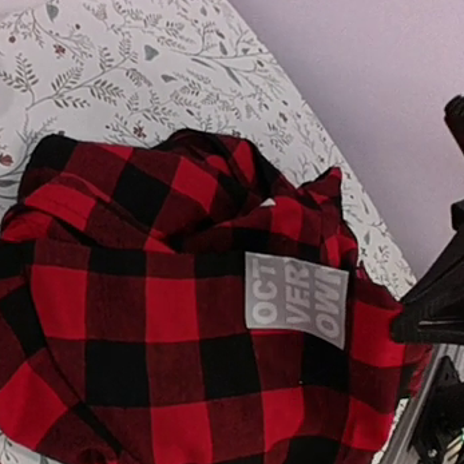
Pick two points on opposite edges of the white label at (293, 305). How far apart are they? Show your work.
Physical size ≈ 4.7 cm
Edges: (288, 329), (303, 262)
Size in the image = √((303 - 288)² + (329 - 262)²) = 69 px
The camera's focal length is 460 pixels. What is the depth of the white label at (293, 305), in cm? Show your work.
Distance = focal length · physical size / size in the image = 460 · 4.7 / 69 = 31.3 cm
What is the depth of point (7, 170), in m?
0.29
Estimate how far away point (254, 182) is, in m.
0.44
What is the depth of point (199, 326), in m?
0.28
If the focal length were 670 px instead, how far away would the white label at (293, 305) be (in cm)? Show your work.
Distance = focal length · physical size / size in the image = 670 · 4.7 / 69 = 45.6 cm
